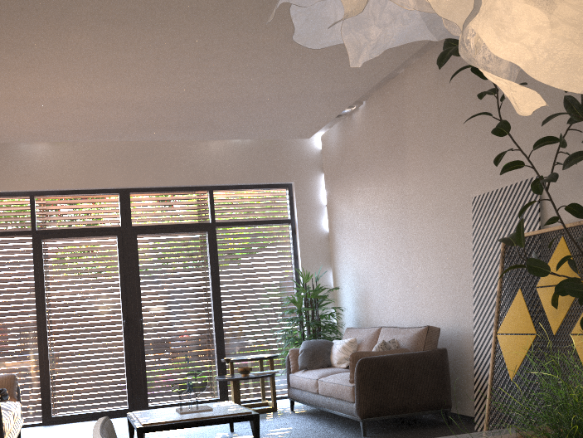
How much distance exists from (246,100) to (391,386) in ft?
11.1

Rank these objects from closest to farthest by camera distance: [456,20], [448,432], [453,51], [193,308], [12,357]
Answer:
[456,20]
[453,51]
[448,432]
[12,357]
[193,308]

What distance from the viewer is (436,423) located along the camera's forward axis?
6.79 m

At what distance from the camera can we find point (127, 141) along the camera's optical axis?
950 centimetres

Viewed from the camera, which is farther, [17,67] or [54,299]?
[54,299]

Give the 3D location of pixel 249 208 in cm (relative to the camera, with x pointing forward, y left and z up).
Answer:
(1001, 58, 14)

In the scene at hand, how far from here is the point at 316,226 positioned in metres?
10.1

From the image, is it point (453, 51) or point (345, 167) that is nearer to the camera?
point (453, 51)

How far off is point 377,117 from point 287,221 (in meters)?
2.26

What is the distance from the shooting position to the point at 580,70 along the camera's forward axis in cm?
126

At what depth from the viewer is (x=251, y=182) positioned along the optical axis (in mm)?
9896

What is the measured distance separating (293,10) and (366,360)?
17.0ft

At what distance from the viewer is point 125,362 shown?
9159 mm

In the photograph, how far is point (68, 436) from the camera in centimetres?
769

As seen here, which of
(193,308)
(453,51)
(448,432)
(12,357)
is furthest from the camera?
(193,308)

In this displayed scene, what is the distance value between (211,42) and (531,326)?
341 cm

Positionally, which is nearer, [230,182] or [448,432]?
[448,432]

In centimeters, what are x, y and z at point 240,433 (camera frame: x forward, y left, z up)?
(705, 50, -209)

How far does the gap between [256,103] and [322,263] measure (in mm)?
2832

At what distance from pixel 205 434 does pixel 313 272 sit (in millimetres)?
3348

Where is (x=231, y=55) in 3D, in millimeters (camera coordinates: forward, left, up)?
(6531, 526, 1434)

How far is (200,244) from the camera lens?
9.75m

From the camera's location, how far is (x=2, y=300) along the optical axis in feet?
29.3
